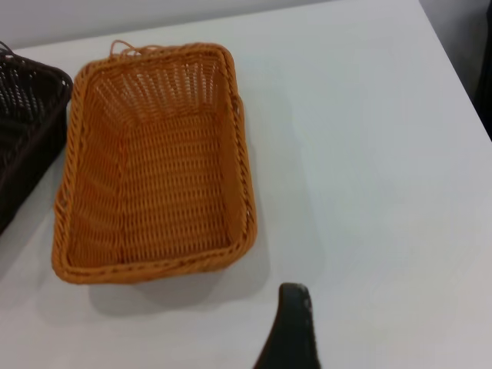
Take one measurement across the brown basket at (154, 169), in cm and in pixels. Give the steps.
Real size ≈ 20.3 cm
Edges: (65, 162), (248, 162)
Size in the image = 248 - 65 = 183 px
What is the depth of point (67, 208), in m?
0.479
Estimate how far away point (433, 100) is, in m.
0.607
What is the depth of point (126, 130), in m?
0.628
